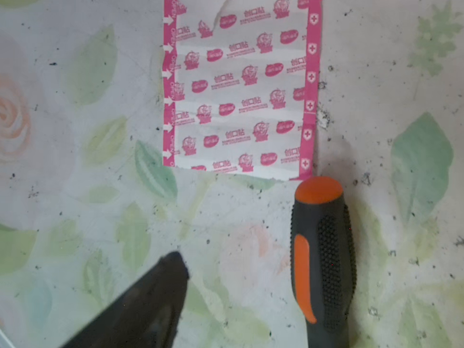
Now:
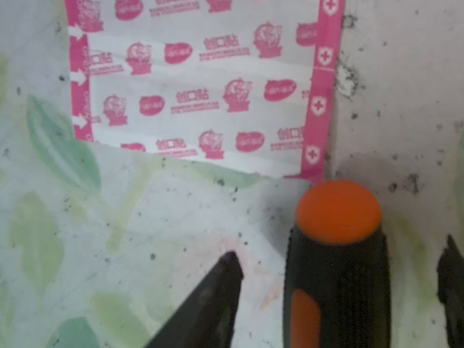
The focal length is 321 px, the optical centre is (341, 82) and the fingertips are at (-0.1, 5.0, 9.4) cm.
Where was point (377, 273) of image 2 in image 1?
[341, 222]
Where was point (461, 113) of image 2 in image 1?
[390, 133]
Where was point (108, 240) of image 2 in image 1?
[179, 232]
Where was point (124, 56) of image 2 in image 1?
[195, 113]
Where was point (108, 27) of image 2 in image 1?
[187, 97]
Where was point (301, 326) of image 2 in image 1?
[299, 261]
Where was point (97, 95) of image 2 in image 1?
[178, 137]
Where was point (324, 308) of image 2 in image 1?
[311, 244]
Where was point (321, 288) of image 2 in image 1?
[309, 231]
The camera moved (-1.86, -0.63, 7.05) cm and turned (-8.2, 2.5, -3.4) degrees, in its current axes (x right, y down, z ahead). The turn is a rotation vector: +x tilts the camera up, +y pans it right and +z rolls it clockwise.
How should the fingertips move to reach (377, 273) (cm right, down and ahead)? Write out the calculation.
In image 1: (341, 222)
Lens distortion: small
Corrected for the turn = (341, 222) rotated by (8.2, -2.5, 3.4) degrees = (321, 170)
Disparity in y = 170 - 273 = -103 px
Pixels from centre = 170 - 82 = 88 px
Depth = (focal length × move down - pixels from centre × move ahead) / disparity = (321 × (-0.63) - 88 × 7.05) / (-103) = (-202.23 - 620.4) / (-103) = -822.63 / (-103) = 8.0 cm
Right of the camera ≈ 0.9 cm
Down from the camera ≈ 4.4 cm
Offset = (right, down, depth) - fingertips = (0.9, 4.4, 8.0) - (-0.1, 5.0, 9.4) = (1.0, -0.6, -1.4) cm
Between the fingers? maybe
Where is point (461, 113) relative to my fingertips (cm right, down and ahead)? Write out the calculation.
In image 1: (390, 133)
Lens distortion: small
Corrected for the turn = (390, 133) rotated by (8.2, -2.5, 3.4) degrees = (374, 89)
Disparity in x = 374 - 461 = -87 px
Pixels from centre = 374 - 341 = 33 px
Depth = (focal length × move right - pixels from centre × move ahead) / disparity = (321 × (-1.86) - 33 × 7.05) / (-87) = (-597.06 - 232.65) / (-87) = -829.71 / (-87) = 9.5 cm
Right of the camera = (x - centre x) × depth / focal length = (461 - 341) × 9.5 / 321 = 3.6 cm
Down from the camera = (y - centre y) × depth / focal length = (113 - 82) × 9.5 / 321 = 0.9 cm
Offset = (right, down, depth) - fingertips = (3.6, 0.9, 9.5) - (-0.1, 5.0, 9.4) = (3.7, -4.1, 0.1) cm
Between the fingers? no
